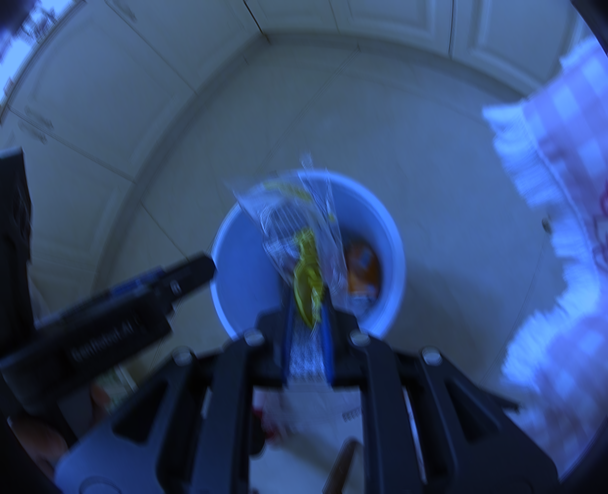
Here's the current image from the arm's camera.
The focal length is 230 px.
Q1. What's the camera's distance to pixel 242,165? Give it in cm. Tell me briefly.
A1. About 64.9 cm.

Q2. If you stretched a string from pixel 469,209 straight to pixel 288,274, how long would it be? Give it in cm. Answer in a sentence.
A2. My estimate is 49.6 cm.

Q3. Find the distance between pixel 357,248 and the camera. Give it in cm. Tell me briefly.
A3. Estimated at 38.4 cm.

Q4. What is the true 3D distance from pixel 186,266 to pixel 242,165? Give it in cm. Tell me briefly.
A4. ~59.3 cm

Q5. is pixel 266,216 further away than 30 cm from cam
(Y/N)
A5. N

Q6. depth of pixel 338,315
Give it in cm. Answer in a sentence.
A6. I'd say 9.9 cm.

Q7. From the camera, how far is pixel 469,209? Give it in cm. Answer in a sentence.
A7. The depth is 43.7 cm.

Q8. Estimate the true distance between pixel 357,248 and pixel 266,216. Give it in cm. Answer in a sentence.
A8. The distance is about 26.5 cm.

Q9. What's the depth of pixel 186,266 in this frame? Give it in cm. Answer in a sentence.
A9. Its depth is about 11.1 cm.

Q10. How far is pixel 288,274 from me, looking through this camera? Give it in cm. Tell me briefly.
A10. Approximately 12.8 cm.

